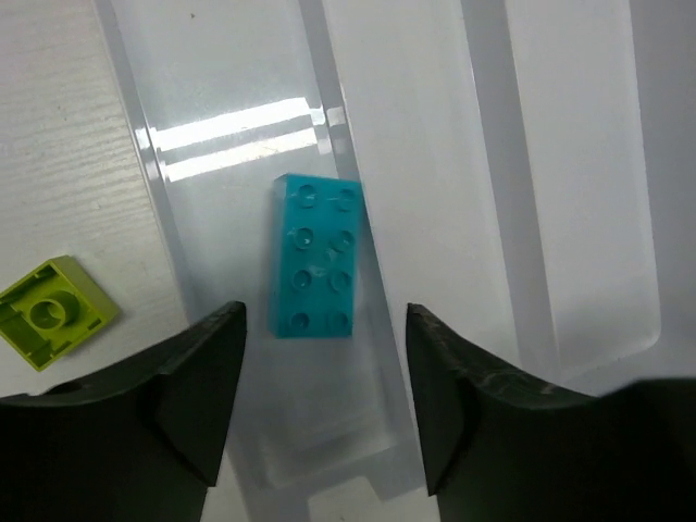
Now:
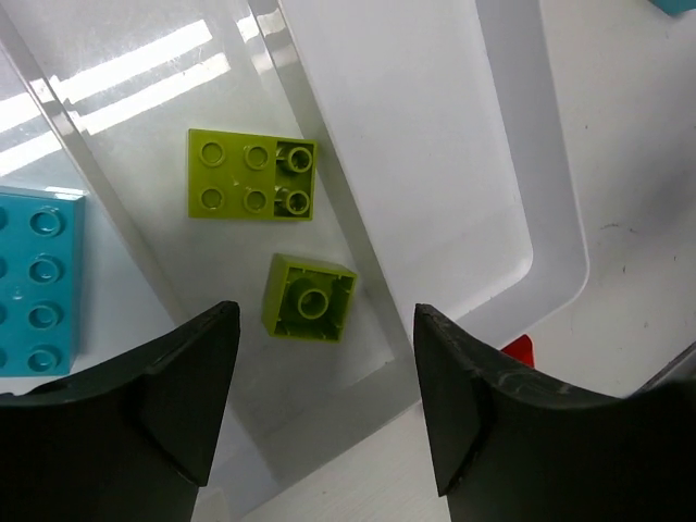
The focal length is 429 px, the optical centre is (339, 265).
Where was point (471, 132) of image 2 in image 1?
[621, 207]
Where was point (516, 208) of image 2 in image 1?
[650, 281]
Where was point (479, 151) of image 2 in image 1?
[625, 225]
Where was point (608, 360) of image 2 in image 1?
out of view
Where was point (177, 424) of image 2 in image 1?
on the gripper
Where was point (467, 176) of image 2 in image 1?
[612, 244]
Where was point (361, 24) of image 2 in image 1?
[550, 107]
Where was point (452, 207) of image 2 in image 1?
[597, 268]
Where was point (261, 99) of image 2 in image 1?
[468, 148]
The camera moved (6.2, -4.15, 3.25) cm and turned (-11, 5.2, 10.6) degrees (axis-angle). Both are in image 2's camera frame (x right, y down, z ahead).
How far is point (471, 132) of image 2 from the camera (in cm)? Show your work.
Match in image 1: (621, 207)
Lens distortion: small
Without the rotation = (621, 207) rotated by (11, -5.2, -10.6) degrees = (559, 77)
Parallax in x = 559 - 471 = 88 px
Pixels from centre = 559 - 339 = 220 px
Depth = (focal length * move right - pixels from centre * move ahead) / parallax = (429 * 6.2 - 220 * 3.25) / 88 = (2659.8 - 715) / 88 = 1944.8 / 88 = 22.1 cm
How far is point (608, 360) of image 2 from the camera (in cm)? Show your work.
Match in image 1: out of view, so can't triangulate
Estimated depth ≈ 29.9 cm
